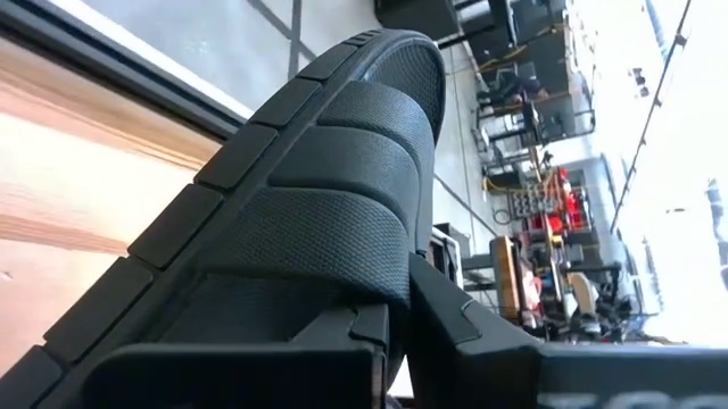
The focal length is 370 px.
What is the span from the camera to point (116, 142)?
0.215 m

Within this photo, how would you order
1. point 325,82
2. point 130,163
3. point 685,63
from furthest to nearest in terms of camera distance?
1. point 685,63
2. point 130,163
3. point 325,82

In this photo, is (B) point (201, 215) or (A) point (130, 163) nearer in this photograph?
(B) point (201, 215)

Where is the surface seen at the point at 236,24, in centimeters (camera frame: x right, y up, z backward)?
(-58.8, 83.0, -165.3)

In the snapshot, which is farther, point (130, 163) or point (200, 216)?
point (130, 163)

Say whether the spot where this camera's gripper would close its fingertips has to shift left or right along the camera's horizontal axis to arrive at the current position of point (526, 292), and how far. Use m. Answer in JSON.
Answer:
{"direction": "right", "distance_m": 0.745}

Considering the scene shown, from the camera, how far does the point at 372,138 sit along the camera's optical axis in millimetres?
105

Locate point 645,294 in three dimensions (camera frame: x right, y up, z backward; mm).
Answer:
(3517, -1097, -4587)

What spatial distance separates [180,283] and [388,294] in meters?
0.046

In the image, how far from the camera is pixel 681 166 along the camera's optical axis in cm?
429.4

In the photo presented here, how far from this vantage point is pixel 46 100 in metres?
0.186

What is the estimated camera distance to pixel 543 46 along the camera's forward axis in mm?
4279

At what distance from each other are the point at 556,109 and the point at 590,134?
582 millimetres

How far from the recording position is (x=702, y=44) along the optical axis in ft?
11.940

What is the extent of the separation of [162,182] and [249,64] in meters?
1.638

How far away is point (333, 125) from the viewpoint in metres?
0.108

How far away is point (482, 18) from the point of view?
3.853 meters

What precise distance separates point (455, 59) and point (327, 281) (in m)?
5.857

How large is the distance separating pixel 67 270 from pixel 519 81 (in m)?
5.580

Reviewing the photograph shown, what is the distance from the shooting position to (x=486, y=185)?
6.182 metres

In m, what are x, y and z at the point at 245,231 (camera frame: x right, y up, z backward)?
(-0.028, -0.005, -0.086)

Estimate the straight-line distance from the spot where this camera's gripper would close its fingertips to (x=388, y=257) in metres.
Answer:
0.027

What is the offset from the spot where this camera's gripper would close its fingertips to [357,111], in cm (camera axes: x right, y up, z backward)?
(-1.3, 4.8, -0.2)

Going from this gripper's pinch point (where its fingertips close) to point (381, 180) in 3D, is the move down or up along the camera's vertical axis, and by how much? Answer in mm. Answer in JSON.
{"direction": "up", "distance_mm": 26}

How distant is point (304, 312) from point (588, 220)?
603.5 cm

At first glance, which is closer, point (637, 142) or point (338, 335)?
point (338, 335)

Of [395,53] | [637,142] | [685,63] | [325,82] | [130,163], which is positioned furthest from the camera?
[637,142]
